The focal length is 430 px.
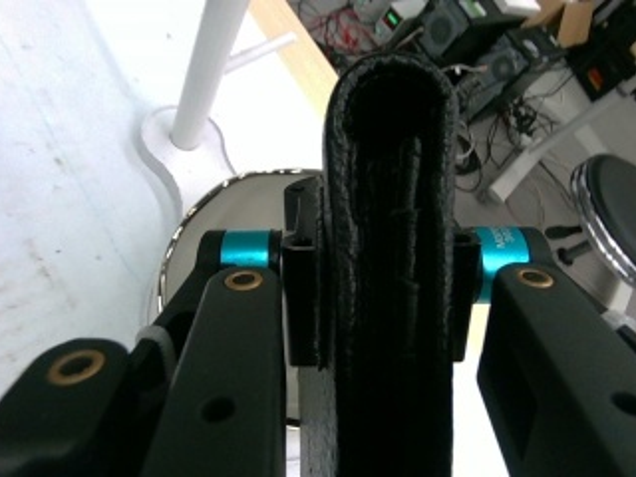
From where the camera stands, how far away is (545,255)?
0.298 feet

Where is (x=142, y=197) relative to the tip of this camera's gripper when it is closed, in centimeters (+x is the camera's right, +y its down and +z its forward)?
(-12.7, -3.3, 17.4)

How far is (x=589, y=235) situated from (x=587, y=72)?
192.6 centimetres

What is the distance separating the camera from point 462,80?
4.919ft

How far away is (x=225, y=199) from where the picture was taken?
0.222 m

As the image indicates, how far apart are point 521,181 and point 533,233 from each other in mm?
1707

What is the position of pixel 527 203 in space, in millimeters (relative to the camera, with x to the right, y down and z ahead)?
(777, -129, 1576)

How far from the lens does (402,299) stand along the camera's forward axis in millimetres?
74

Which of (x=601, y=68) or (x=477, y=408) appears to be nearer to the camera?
(x=477, y=408)

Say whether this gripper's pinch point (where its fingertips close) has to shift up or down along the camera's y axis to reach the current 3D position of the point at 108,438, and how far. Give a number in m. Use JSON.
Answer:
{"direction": "down", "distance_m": 0.018}

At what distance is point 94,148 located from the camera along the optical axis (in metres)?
0.287

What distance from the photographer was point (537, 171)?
1698 millimetres

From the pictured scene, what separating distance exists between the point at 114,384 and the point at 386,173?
0.053m

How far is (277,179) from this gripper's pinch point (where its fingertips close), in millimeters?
129

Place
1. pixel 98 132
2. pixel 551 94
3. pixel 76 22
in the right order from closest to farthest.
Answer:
pixel 98 132
pixel 76 22
pixel 551 94

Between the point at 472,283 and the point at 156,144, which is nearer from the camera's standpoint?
the point at 472,283

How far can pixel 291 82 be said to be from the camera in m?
0.392

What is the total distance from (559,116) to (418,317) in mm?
2262

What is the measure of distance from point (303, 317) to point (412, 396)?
27mm

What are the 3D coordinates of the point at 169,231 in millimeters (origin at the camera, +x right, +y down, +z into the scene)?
(-97, -5, 285)

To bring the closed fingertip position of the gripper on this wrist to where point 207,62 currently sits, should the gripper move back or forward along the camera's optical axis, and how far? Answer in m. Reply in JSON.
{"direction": "forward", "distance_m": 0.126}

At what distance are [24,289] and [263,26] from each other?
1.018 feet

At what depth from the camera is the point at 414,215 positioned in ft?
0.247

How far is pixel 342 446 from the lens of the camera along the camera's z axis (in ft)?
0.255

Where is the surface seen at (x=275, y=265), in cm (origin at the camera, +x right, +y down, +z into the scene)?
(-0.9, 0.6, 9.2)

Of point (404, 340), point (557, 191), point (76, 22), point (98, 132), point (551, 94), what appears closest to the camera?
point (404, 340)
